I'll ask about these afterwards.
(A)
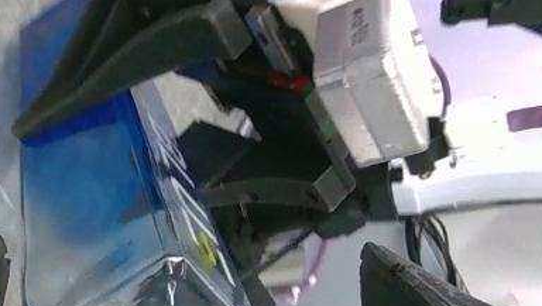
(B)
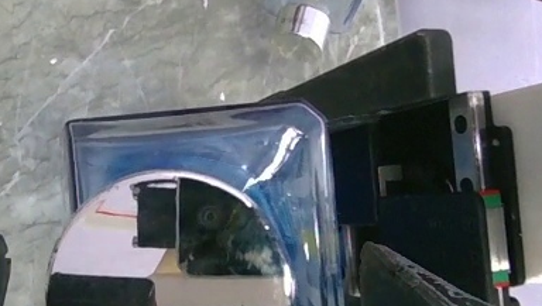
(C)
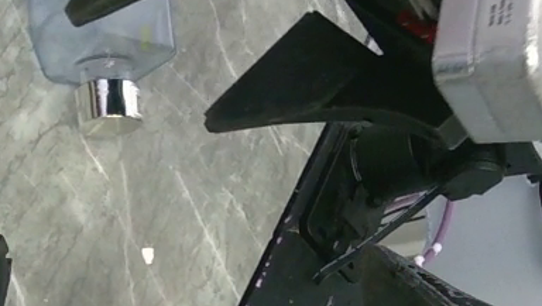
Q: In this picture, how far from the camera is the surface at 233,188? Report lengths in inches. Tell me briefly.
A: Somewhere near 16.3 inches.
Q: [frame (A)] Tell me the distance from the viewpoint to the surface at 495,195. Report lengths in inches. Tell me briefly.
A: About 17.6 inches.
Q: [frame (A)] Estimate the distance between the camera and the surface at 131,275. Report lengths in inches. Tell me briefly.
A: It's roughly 6.8 inches from the lens.
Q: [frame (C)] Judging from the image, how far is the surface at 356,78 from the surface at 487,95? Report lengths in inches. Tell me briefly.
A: Around 4.6 inches, point to point.
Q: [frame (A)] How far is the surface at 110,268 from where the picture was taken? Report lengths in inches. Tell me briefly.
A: Around 7.0 inches.
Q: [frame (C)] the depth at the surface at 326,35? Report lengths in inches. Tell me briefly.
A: Close to 11.4 inches.
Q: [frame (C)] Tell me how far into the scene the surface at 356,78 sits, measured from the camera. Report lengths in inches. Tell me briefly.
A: It's about 10.7 inches away.
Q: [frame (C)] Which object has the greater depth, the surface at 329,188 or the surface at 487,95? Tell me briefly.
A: The surface at 329,188 lies farther out.
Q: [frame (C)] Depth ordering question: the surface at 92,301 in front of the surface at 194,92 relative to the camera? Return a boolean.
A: true
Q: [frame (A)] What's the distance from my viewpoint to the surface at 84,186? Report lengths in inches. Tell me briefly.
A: I'd estimate 8.5 inches.
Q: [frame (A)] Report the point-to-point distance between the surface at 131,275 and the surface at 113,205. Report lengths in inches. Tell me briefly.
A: roughly 1.4 inches
